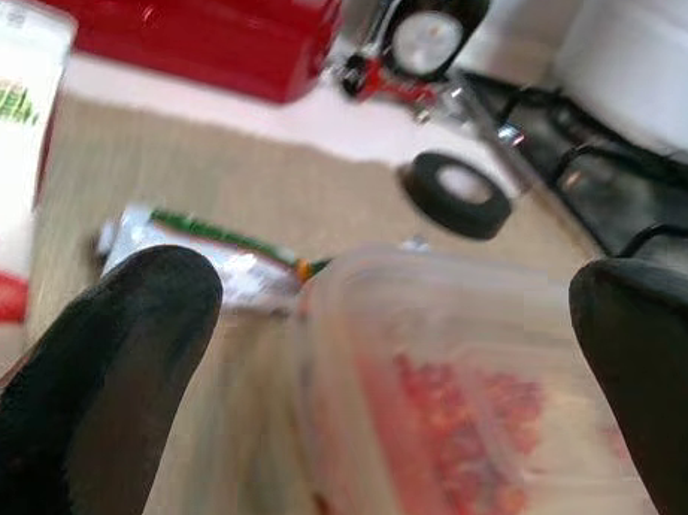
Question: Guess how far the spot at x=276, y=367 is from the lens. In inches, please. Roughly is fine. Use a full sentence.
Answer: From where the picture was taken, the spot at x=276, y=367 is about 9 in away.

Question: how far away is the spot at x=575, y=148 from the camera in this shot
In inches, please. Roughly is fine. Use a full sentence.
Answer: The camera is separated from the spot at x=575, y=148 by 20 in.

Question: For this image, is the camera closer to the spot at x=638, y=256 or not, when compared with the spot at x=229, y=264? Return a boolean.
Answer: False

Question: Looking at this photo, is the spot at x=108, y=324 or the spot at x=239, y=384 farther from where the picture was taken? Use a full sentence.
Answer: Seen from the camera, of the spot at x=108, y=324 and the spot at x=239, y=384 the further one is the spot at x=239, y=384.

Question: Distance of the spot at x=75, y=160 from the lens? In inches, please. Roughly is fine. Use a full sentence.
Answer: From where the picture was taken, the spot at x=75, y=160 is about 11 in away.

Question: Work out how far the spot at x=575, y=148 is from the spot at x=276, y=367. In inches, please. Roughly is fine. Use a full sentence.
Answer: The 3D distance between the spot at x=575, y=148 and the spot at x=276, y=367 comes to 15 in.

